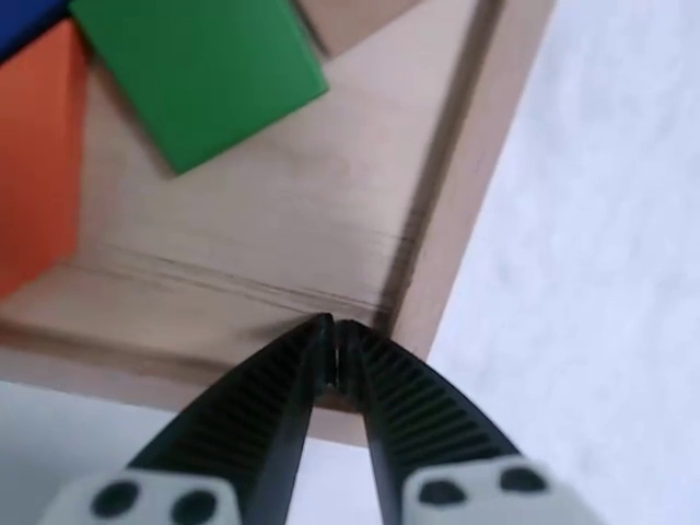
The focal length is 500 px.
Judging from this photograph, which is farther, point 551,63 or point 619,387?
point 619,387

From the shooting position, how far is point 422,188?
0.120 meters

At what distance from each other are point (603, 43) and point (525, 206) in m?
0.040

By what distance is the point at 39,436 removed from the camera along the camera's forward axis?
0.452ft

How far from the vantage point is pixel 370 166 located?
4.60 inches

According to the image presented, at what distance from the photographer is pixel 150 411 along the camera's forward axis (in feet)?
0.443

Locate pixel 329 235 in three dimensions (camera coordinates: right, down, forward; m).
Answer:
(-0.003, -0.005, 0.121)

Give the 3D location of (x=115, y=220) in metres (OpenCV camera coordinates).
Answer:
(-0.054, -0.008, 0.118)

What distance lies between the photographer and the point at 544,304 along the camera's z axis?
13.1 centimetres

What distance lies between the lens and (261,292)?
125mm

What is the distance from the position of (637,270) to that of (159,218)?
120 millimetres

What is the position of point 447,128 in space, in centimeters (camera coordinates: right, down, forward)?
(2.4, -2.9, 11.6)

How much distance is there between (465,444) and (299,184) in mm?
66

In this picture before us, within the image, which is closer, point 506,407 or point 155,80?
point 155,80

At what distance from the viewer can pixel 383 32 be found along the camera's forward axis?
0.109m

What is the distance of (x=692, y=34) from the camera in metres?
0.111

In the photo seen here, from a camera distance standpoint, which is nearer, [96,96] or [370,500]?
[96,96]

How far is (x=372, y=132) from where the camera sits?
4.51 inches

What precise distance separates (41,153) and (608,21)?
0.128 m

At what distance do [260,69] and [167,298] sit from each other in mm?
60

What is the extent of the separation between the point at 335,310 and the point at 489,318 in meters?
0.041
